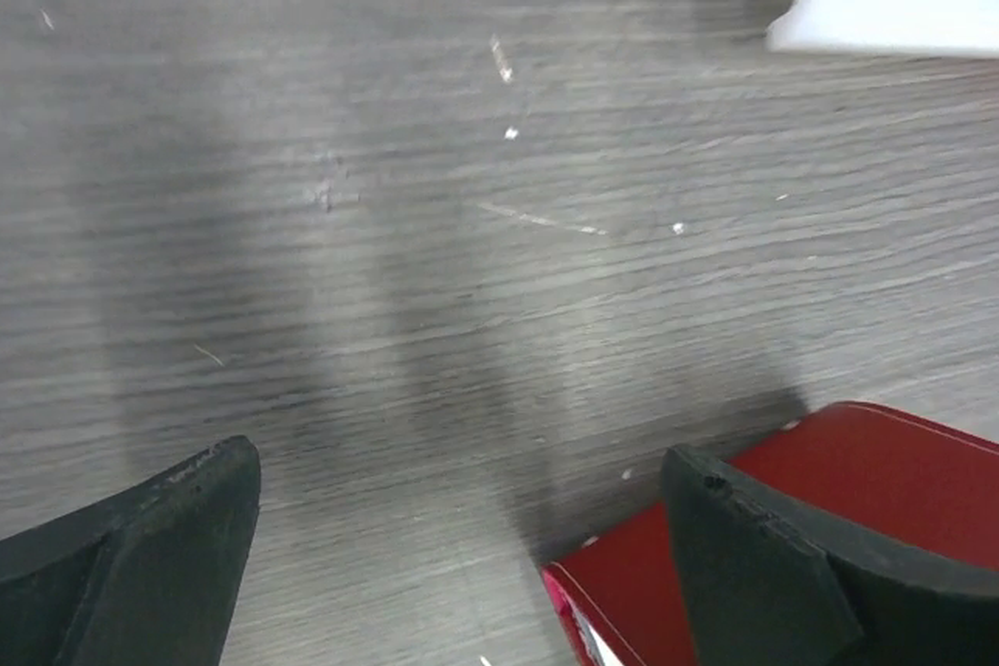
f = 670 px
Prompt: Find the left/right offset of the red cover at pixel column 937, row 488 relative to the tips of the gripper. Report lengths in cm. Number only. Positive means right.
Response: 11.6

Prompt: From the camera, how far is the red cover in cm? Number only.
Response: 16.1

